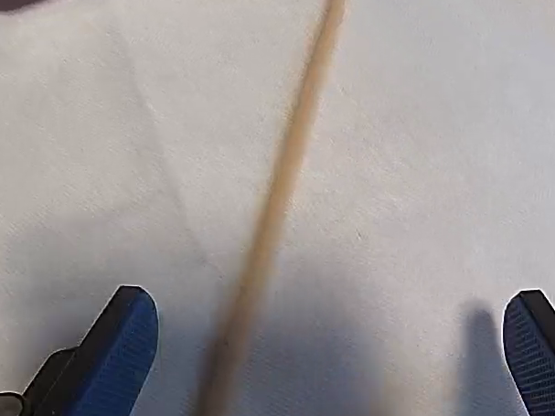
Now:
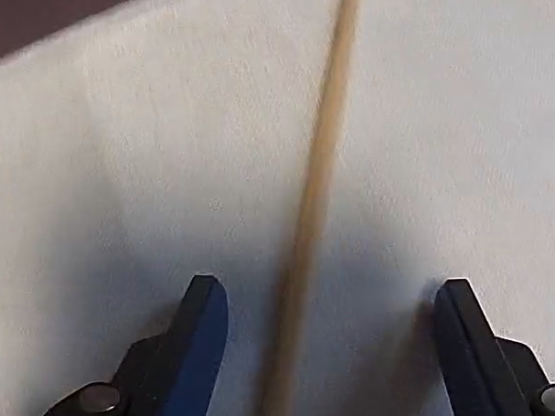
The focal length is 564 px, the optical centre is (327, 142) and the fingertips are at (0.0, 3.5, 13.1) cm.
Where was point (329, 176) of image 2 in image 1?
[316, 105]
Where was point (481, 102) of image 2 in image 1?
[451, 53]
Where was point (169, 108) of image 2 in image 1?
[189, 46]
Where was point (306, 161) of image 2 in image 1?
[297, 92]
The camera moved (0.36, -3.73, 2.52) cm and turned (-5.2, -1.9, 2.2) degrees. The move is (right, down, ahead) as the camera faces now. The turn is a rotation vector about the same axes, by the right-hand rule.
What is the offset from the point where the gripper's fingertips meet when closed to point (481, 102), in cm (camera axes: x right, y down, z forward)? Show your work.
Match in image 1: (451, 53)
Lens distortion: small
Corrected for the turn = (451, 53) rotated by (5.2, 1.9, -2.2) degrees = (469, -7)
Disparity in y = -7 - 102 = -109 px
Pixels from centre = -7 - 142 = -149 px
Depth = (focal length * move down - pixels from centre * move ahead) / disparity = (564 * (-3.73) - (-149) * 2.52) / (-109) = (-2103.72 - (-375.48)) / (-109) = -1728.24 / (-109) = 15.9 cm
Right of the camera = (x - centre x) * depth / focal length = (481 - 327) * 15.9 / 564 = 4.3 cm
Down from the camera = (y - centre y) * depth / focal length = (102 - 142) * 15.9 / 564 = -1.1 cm
Offset = (right, down, depth) - fingertips = (4.3, -1.1, 15.9) - (0.0, 3.5, 13.1) = (4.3, -4.6, 2.8) cm
Would the fingertips close on that exact spot? no
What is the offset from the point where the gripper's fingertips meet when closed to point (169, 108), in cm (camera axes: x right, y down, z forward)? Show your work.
Match in image 1: (189, 46)
Lens distortion: small
Corrected for the turn = (189, 46) rotated by (5.2, 1.9, -2.2) degrees = (202, -2)
Disparity in y = -2 - 108 = -110 px
Pixels from centre = -2 - 142 = -144 px
Depth = (focal length * move down - pixels from centre * move ahead) / disparity = (564 * (-3.73) - (-144) * 2.52) / (-110) = (-2103.72 - (-362.88)) / (-110) = -1740.84 / (-110) = 15.8 cm
Right of the camera: about -4.6 cm
Down from the camera: about -1.0 cm
Offset = (right, down, depth) - fingertips = (-4.6, -1.0, 15.8) - (0.0, 3.5, 13.1) = (-4.6, -4.5, 2.7) cm
Would the fingertips close on that exact spot? no
